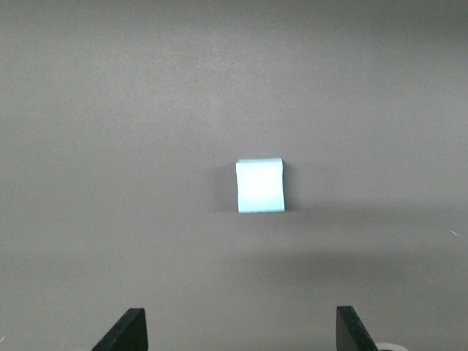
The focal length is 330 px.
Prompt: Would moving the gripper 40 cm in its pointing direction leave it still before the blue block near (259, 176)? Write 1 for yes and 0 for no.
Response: 0

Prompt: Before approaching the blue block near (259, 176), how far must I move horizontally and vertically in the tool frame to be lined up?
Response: 0.5 cm to the right, 7.6 cm up

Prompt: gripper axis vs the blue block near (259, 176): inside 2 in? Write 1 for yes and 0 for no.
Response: 0

